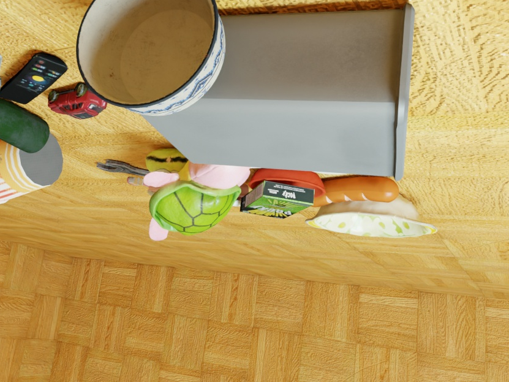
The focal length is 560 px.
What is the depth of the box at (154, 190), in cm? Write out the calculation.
Edge pixels: (147, 193), (249, 191)
Actual span ≈ 17.8 cm
Span in the image = √((249 − 147)² + (193 − 191)²) = 102 px
Depth = focal length × actual span ÷ span in the image = 560 × 17.8 ÷ 102 = 97.7 cm
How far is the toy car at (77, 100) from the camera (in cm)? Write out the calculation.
Edge pixels: (50, 109), (98, 96)
Actual span ≈ 6.2 cm
Span in the image = √((98 − 50)² + (109 − 96)²) = 50 px
Depth = focal length × actual span ÷ span in the image = 560 × 6.2 ÷ 50 = 69.4 cm
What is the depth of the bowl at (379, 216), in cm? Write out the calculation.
Edge pixels: (307, 224), (429, 224)
Actual span ≈ 21.4 cm
Span in the image = 429 − 307 = 122 px
Depth = focal length × actual span ÷ span in the image = 560 × 21.4 ÷ 122 = 98.2 cm
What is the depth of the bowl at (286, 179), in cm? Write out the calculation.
Edge pixels: (248, 181), (325, 191)
Actual span ≈ 12.5 cm
Span in the image = √((325 − 248)² + (191 − 181)²) = 78 px
Depth = focal length × actual span ÷ span in the image = 560 × 12.5 ÷ 78 = 89.7 cm
